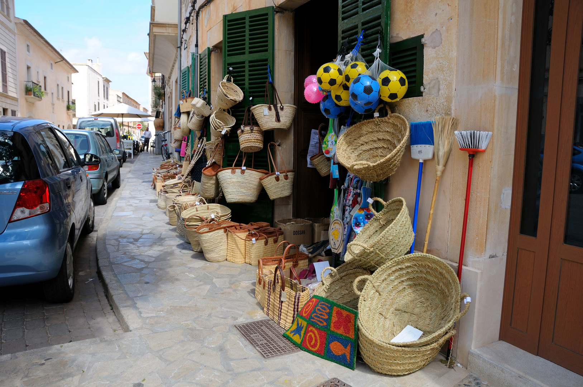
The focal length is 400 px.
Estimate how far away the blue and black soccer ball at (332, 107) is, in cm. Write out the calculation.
Edge pixels: (322, 98), (340, 115)
True size ≈ 26.1 cm
Size in pixels = √((340 − 322)² + (115 − 98)²) = 25 px
Distance from the camera = focal length × true size / size in pixels = 400 × 26.1 / 25 = 417.6 cm
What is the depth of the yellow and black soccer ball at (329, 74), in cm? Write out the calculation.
Edge pixels: (331, 62), (331, 90)
True size ≈ 25.8 cm
Size in pixels = 90 − 62 = 28 px
Distance from the camera = focal length × true size / size in pixels = 400 × 25.8 / 28 = 368.6 cm
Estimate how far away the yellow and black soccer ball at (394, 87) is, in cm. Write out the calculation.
Edge pixels: (392, 70), (392, 101)
True size ≈ 25.7 cm
Size in pixels = 101 − 70 = 31 px
Distance from the camera = focal length × true size / size in pixels = 400 × 25.7 / 31 = 331.6 cm
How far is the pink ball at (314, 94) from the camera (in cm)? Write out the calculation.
Edge pixels: (308, 85), (318, 102)
True size ≈ 22.2 cm
Size in pixels = √((318 − 308)² + (102 − 85)²) = 20 px
Distance from the camera = focal length × true size / size in pixels = 400 × 22.2 / 20 = 444.0 cm
